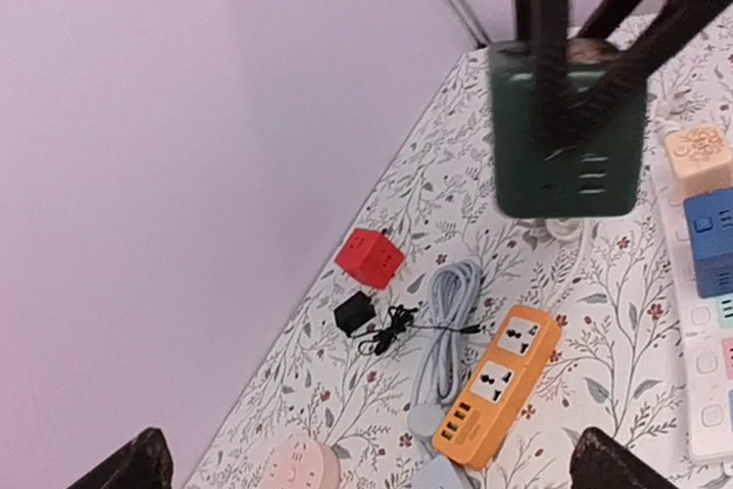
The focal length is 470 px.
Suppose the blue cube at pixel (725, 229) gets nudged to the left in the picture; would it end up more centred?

yes

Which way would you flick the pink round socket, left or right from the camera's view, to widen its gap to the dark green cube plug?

left

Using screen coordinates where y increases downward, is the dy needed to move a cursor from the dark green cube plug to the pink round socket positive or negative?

positive

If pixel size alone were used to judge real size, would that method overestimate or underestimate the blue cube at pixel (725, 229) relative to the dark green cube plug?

underestimate

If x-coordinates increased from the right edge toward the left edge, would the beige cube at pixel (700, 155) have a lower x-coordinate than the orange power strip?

yes

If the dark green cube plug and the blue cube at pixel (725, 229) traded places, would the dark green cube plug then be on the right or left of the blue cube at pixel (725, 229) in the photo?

right

